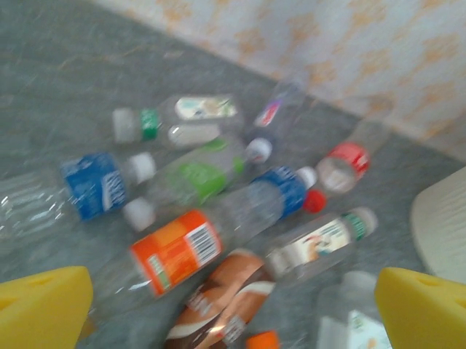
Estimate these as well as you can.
The distance from the fingertips to the blue label located at (x=92, y=176) is twenty-two centimetres.
